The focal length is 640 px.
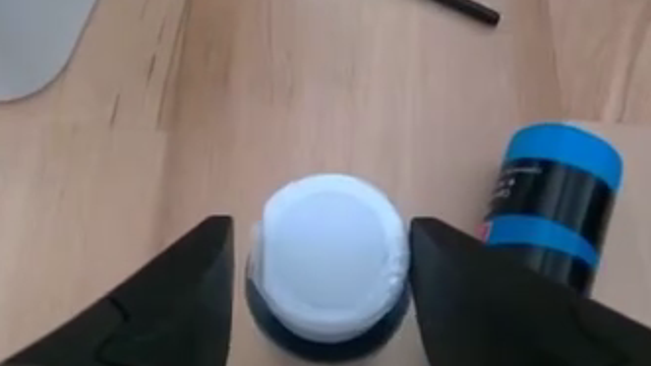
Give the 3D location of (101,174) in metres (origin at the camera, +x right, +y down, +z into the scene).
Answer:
(-0.077, -0.003, 0.214)

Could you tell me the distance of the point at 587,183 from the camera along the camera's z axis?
0.607ft

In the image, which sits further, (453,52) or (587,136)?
(453,52)

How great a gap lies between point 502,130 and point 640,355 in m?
0.169

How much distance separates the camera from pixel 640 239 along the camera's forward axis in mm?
215

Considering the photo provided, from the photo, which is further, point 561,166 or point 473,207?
point 473,207

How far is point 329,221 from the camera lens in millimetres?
106

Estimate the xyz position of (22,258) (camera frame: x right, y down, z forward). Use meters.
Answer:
(-0.099, 0.025, 0.202)

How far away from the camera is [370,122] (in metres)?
0.226

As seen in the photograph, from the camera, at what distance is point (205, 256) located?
0.287 ft

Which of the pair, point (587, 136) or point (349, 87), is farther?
point (349, 87)

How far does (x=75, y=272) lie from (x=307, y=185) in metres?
0.124

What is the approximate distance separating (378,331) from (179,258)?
3.7 cm

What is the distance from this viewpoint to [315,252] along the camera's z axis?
0.342 feet

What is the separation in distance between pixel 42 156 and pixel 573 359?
19.6 cm

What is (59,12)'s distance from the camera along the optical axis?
0.210 m

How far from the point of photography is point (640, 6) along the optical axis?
9.78 inches
